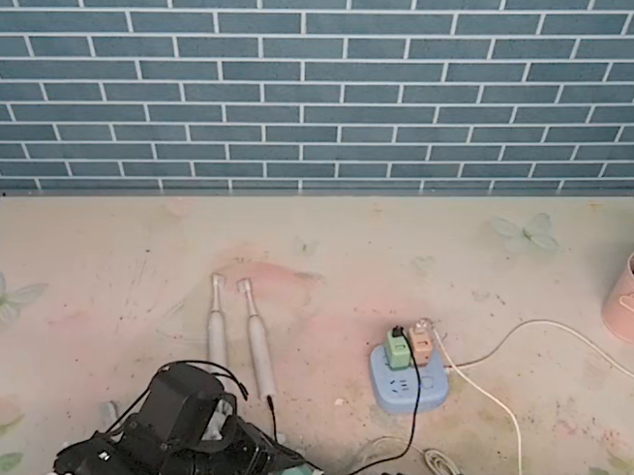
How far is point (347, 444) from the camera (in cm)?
95.0
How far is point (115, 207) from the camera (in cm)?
123.0
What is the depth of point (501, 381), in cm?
100.8
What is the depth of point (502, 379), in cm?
100.9
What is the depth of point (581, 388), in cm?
100.3
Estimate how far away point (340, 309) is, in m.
1.083
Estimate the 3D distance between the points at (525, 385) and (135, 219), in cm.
67.8
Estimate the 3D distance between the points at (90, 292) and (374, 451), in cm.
49.6
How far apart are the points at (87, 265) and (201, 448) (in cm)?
54.0
